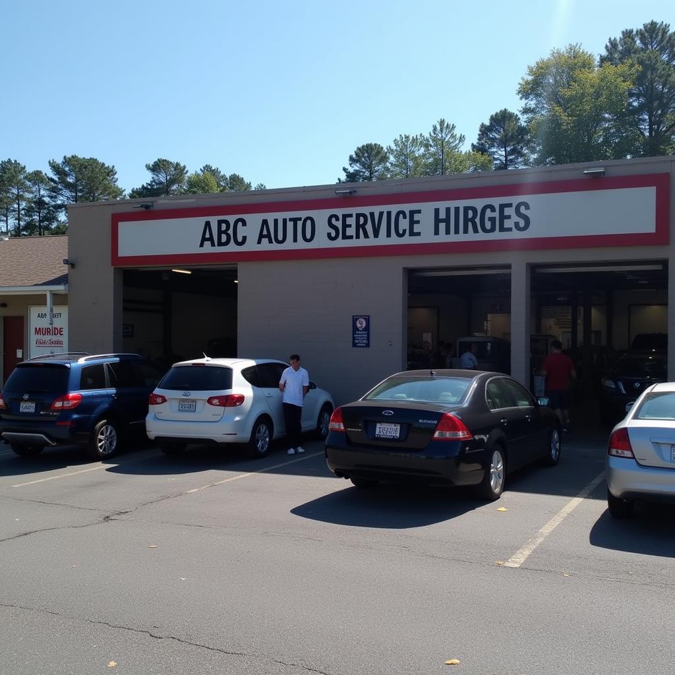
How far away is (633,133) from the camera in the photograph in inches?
2073

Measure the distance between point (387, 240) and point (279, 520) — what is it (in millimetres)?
8394

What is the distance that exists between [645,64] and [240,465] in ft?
174

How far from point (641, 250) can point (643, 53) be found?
49953mm

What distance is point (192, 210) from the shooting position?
1731 centimetres

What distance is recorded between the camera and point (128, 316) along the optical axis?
21766 mm

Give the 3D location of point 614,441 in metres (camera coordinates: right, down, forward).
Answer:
(2.82, 1.07, 7.77)

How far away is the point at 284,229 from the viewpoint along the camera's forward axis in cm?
1642

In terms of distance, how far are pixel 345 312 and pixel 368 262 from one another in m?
1.15

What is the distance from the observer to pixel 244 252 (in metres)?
16.8

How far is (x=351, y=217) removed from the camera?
15.8m

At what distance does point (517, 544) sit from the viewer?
7289mm

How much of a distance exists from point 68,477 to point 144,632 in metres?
6.66

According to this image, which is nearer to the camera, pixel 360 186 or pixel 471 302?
pixel 360 186

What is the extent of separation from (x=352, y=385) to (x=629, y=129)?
4469cm

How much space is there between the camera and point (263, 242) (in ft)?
54.5

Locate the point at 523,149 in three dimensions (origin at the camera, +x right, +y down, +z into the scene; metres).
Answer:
(16.61, -16.79, 68.00)

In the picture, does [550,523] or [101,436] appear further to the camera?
[101,436]

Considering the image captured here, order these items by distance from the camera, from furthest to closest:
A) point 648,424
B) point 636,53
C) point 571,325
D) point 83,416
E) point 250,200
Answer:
point 636,53 → point 571,325 → point 250,200 → point 83,416 → point 648,424

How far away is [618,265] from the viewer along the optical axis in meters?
14.9

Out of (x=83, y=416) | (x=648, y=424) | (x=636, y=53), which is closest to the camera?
(x=648, y=424)

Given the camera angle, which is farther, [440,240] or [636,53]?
[636,53]

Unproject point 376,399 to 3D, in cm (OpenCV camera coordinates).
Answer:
(47, 76, 932)
